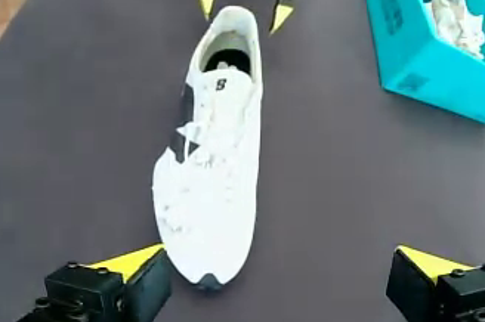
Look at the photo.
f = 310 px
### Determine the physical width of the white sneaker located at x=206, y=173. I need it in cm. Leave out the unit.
8.7

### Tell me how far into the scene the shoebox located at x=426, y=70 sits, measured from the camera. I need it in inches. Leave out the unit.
17.7

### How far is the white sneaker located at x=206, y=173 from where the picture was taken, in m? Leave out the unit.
0.278

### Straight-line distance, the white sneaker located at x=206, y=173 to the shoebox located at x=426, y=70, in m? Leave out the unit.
0.373

